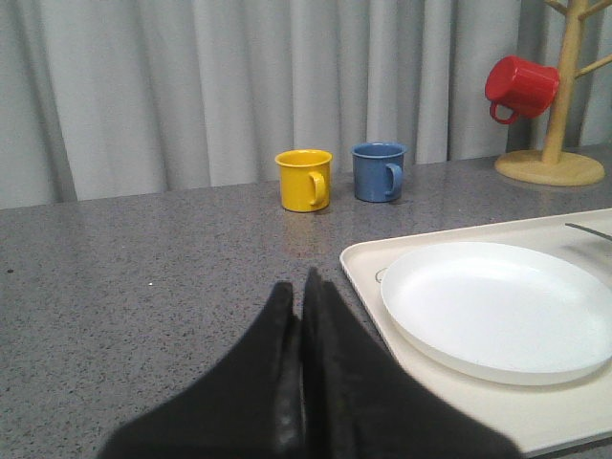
### Would rotating the camera to the right push the red mug at pixel x=520, y=89 further from the centre of view?
no

### From the middle of the image, which direction, left or right, should a sideways sweep go so that it meets the wooden mug tree at pixel x=557, y=115 on its way to the border?
right

